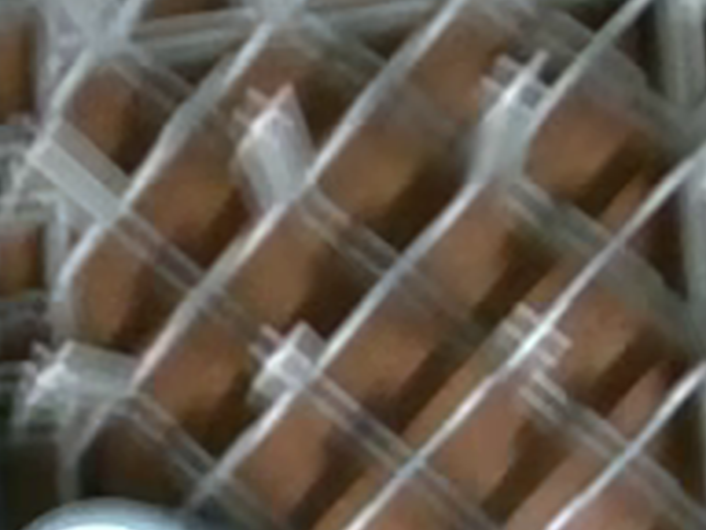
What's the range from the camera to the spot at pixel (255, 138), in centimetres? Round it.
Roughly 36 centimetres
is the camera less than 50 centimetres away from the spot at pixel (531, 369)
Yes
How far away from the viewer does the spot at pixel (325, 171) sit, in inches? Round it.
Roughly 14 inches
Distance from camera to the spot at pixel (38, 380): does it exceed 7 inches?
Yes
